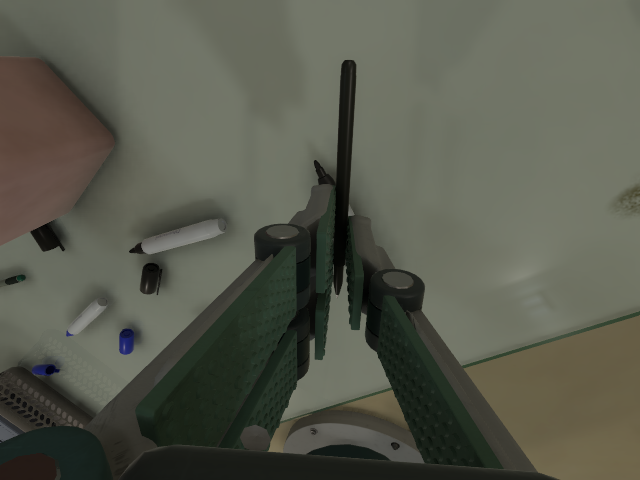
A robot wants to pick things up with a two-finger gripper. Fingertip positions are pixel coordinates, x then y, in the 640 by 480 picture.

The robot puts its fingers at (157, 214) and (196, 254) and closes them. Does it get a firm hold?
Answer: Yes

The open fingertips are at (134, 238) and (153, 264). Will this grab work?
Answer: No

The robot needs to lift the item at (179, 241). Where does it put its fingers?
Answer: [[168, 217], [188, 251]]

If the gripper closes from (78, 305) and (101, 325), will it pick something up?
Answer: Yes

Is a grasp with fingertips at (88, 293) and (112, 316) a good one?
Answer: Yes

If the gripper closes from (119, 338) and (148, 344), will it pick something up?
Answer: Yes

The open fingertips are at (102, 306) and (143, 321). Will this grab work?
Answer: No

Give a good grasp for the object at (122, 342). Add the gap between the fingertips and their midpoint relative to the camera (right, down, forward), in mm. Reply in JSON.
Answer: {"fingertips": [[113, 329], [152, 344]], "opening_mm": 58, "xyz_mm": [-241, 125, 434]}

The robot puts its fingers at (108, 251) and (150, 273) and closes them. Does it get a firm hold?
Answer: No

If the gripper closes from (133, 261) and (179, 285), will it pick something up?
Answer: Yes

